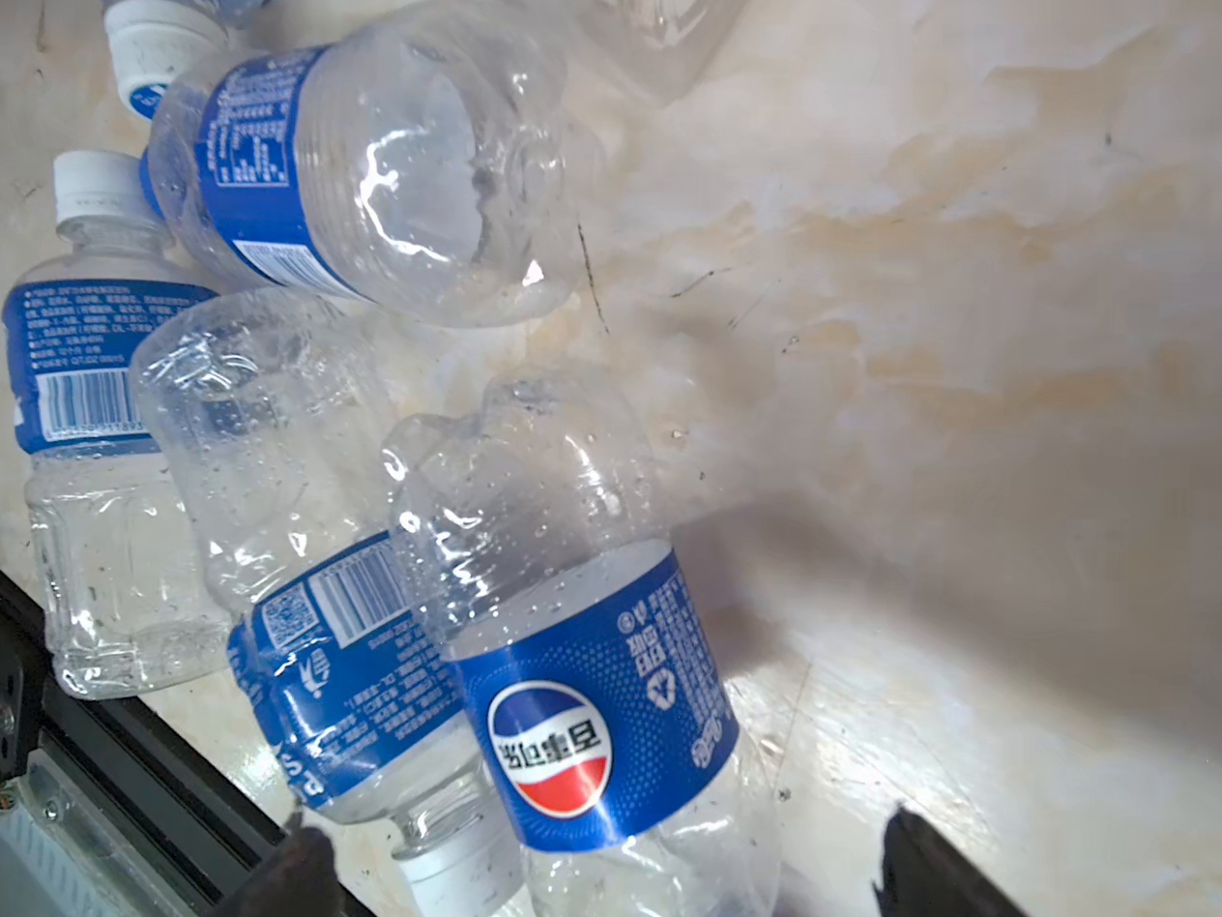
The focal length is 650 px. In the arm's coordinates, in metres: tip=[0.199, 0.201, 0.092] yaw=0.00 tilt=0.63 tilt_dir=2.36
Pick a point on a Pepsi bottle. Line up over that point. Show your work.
Pepsi bottle: at (588, 735)
Going straight down, the gripper lands at: (687, 750)
Gap right in the picture ≈ -0.015 m
Gap up in the picture ≈ 0.004 m
Picture right, in the arm's axes = (cos(yaw), sin(yaw)) = (cos(0.00), sin(0.00)) = (1.000, 0.000)
Picture up, in the arm's axes = (-sin(yaw), cos(yaw)) = (0.000, 1.000)
Move = gap right × picture right + gap up × picture up = -0.015 × (1.000, 0.000) + 0.004 × (0.000, 1.000) = (-0.015, 0.004) m
Goal = tip + move = (0.199, 0.201) + (-0.015, 0.004) = (0.184, 0.205) m
Distance to move = √((-0.015)² + 0.004²) = 0.016 m
Lined up already (within 0.02 m)? 0.016 < 0.02, so yes
